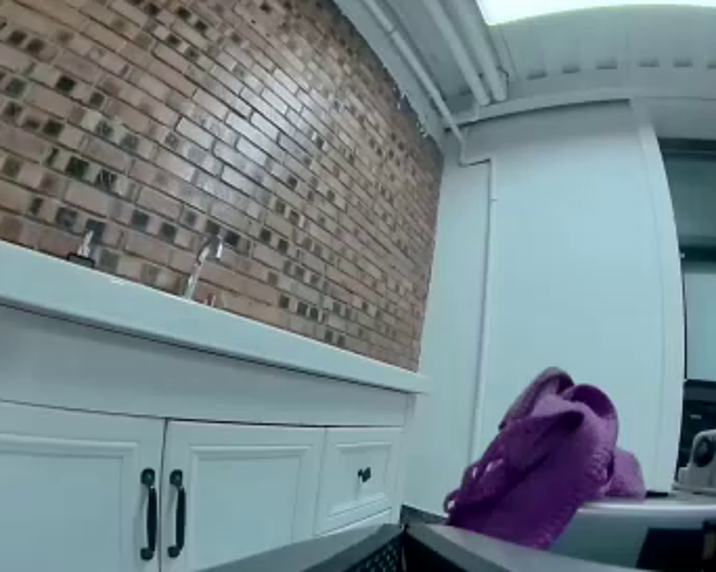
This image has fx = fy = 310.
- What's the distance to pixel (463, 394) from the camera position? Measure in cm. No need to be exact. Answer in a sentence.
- The distance between the lens and pixel (463, 394) is 156 cm.
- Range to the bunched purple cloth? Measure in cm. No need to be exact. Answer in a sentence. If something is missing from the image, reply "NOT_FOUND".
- In this image, the depth of the bunched purple cloth is roughly 9 cm.
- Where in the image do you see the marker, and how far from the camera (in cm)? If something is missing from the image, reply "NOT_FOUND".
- NOT_FOUND
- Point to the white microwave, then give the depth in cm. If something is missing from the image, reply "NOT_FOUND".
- NOT_FOUND
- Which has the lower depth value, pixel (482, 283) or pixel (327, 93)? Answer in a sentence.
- Of pixel (482, 283) and pixel (327, 93), the lower depth value goes to pixel (327, 93).
